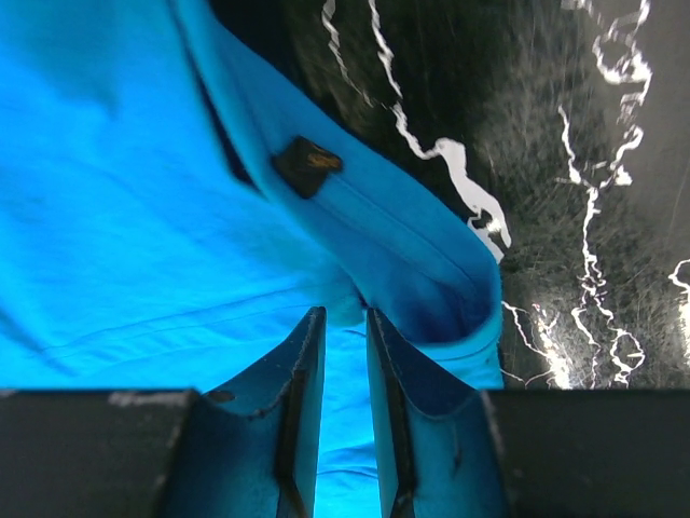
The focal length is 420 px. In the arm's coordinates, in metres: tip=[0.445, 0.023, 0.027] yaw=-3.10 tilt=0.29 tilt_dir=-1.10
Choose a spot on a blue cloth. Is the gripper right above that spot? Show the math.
Blue cloth: at (152, 274)
Going straight down, the gripper lands at: (349, 293)
Error right in the picture ~ -0.076 m
Error up in the picture ~ 0.006 m
Picture right, in the arm's axes = (cos(yaw), sin(yaw)) = (cos(-3.10), sin(-3.10)) = (-0.999, -0.042)
Picture up, in the arm's axes = (-sin(yaw), cos(yaw)) = (0.042, -0.999)
Move = error right * picture right + error up * picture up = -0.076 * (-0.999, -0.042) + 0.006 * (0.042, -0.999) = (0.076, -0.003) m
Target = tip + move = (0.445, 0.023) + (0.076, -0.003) = (0.521, 0.020) m
Length of the move = sqrt(0.076**2 + (-0.003)**2) = 0.076 m
Lined up (within 0.02 m)? 0.076 >= 0.02, so no
